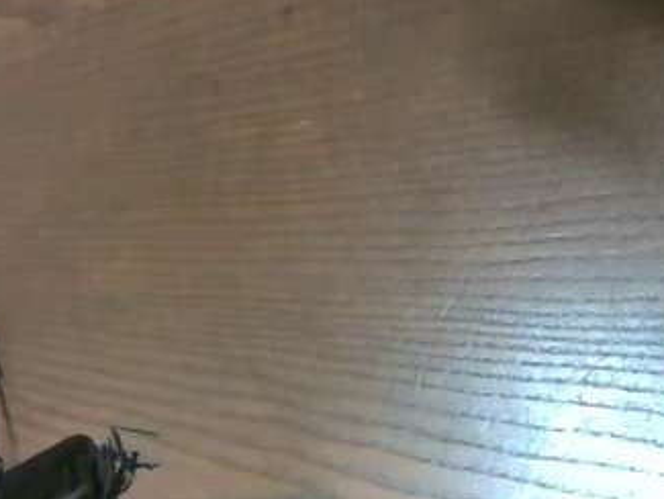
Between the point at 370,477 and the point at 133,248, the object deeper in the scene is the point at 133,248.
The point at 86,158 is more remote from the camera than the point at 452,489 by 0.071 m.
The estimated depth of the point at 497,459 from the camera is 0.196 m.
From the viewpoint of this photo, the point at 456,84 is 0.186 m away.
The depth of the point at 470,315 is 0.194 m.
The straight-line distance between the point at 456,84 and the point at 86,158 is 0.161 m.
